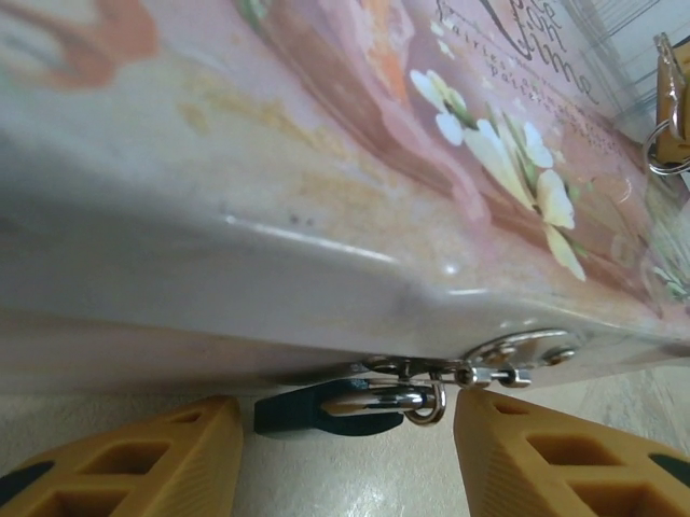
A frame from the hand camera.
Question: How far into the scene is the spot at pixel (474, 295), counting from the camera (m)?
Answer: 0.043 m.

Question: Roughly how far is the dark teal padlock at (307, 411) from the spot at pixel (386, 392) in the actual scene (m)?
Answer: I get 0.020 m.

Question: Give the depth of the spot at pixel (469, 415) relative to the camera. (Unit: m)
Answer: Its depth is about 0.084 m.

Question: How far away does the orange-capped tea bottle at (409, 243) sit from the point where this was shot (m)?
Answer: I can't answer that: there isn't an orange-capped tea bottle in the photo.

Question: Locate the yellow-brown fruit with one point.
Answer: I don't see the yellow-brown fruit anywhere in the frame.

